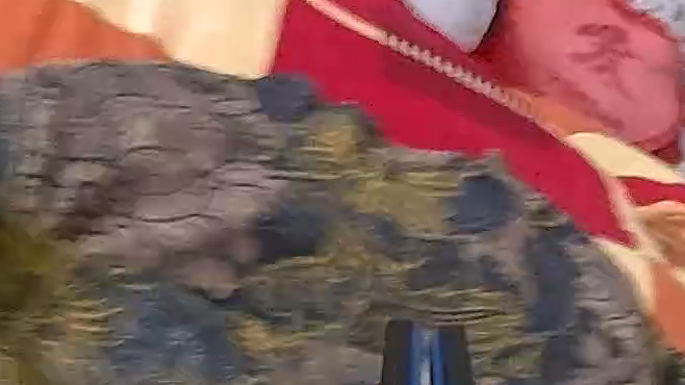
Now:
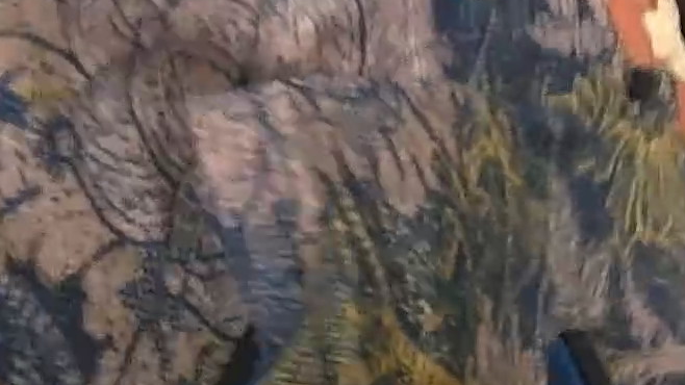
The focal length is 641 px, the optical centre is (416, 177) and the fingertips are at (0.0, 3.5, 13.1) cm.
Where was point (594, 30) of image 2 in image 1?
[626, 360]
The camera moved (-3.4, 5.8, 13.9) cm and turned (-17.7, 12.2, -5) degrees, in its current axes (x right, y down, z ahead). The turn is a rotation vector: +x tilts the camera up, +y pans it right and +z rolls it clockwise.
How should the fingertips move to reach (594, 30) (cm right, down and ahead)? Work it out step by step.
Same point in image 1: (626, 360)
Lens distortion: too large to triangulate
Depth ≈ 24.6 cm
Right of the camera ≈ 7.2 cm
Down from the camera ≈ -5.9 cm
Offset = (right, down, depth) - fingertips = (7.2, -5.9, 24.6) - (0.0, 3.5, 13.1) = (7.2, -9.4, 11.5) cm
Between the fingers? no
